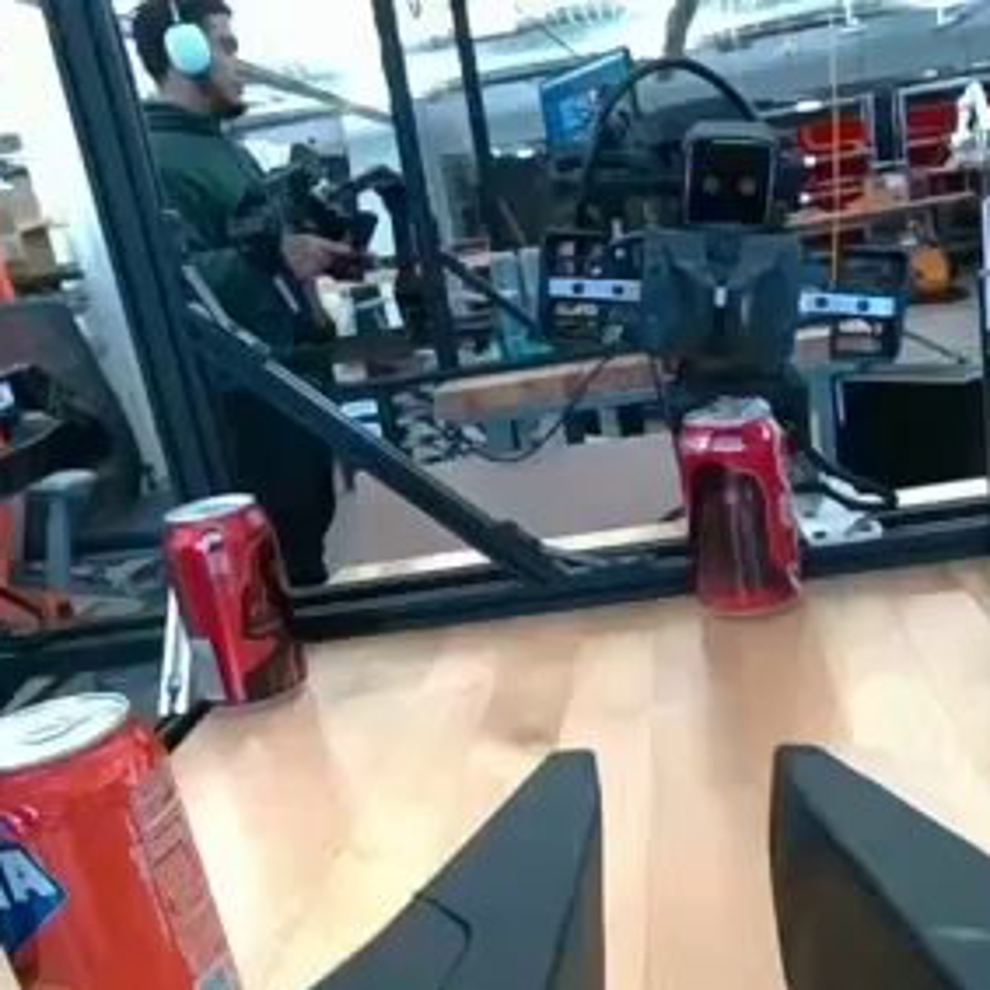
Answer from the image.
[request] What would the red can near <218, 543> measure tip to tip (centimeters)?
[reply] I make the red can near <218, 543> about 12.2 centimeters.
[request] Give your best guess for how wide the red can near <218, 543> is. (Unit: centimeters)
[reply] Roughly 6.3 centimeters.
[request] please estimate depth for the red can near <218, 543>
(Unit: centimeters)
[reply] About 66.7 centimeters from the camera.
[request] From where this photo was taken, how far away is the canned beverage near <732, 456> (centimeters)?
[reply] Its depth is about 66.1 centimeters.
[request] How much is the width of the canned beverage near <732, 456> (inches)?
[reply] Best guess: 2.4 inches.
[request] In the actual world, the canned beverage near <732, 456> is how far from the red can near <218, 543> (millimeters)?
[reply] Just about 305 millimeters.
